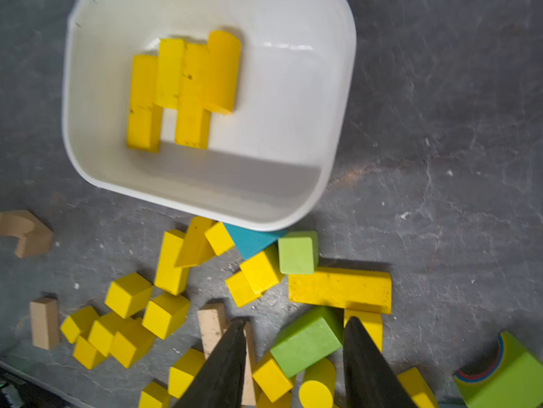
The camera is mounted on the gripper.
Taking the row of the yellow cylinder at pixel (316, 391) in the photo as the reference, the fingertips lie above it.
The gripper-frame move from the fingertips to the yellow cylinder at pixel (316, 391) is 1 inch right, 5 inches down and 2 inches forward.
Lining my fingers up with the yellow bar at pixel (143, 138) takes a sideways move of 6 inches left.
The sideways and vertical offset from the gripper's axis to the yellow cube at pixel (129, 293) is 7 inches left and 4 inches down.
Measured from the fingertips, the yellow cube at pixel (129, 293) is 9 inches away.
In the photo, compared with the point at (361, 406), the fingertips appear higher.
